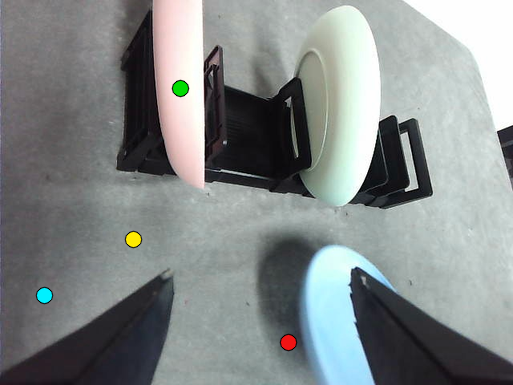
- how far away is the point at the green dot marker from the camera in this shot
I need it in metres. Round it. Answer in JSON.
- {"result_m": 0.22}
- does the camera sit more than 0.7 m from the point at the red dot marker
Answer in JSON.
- {"result": false}
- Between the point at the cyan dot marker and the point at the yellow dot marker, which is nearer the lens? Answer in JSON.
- {"result": "point at the cyan dot marker"}
